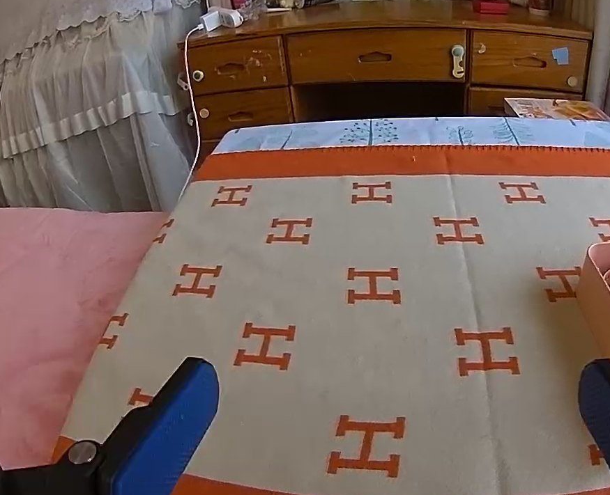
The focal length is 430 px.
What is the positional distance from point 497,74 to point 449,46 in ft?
0.492

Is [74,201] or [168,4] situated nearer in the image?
[168,4]

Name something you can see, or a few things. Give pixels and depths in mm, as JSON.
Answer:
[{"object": "wooden desk", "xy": [388, 53], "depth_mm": 1042}, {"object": "orange-and-cream blanket", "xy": [367, 257], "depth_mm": 403}]

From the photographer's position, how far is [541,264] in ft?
1.151

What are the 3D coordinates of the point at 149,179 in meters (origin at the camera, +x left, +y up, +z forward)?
(0.528, 0.221, 1.363)

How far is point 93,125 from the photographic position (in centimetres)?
128.7

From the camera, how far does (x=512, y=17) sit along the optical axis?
37.42 inches

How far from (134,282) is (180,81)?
3.229 feet

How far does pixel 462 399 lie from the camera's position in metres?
0.271

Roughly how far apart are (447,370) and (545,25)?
1.023 meters

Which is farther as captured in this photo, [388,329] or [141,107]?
[141,107]

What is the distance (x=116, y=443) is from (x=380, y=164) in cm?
49.6

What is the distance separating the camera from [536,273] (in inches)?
13.54

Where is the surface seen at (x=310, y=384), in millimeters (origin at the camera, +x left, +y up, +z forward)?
(-2, -101, 307)

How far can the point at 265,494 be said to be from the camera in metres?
0.246

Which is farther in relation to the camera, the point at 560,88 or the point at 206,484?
the point at 560,88

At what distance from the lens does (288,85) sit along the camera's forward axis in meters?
1.176

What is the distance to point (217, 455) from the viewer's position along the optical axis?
273 mm
